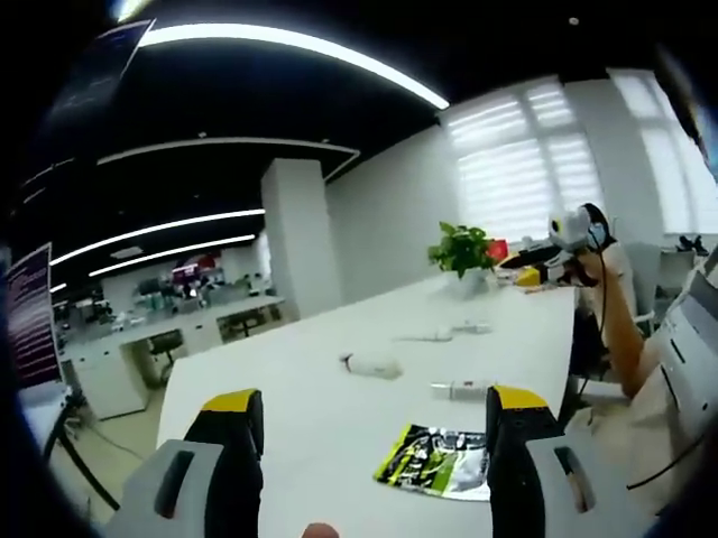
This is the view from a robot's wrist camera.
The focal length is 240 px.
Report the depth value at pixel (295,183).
2.73 m
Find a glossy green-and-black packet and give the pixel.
(440,461)
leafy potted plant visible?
yes
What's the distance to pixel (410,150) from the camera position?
2.72 m
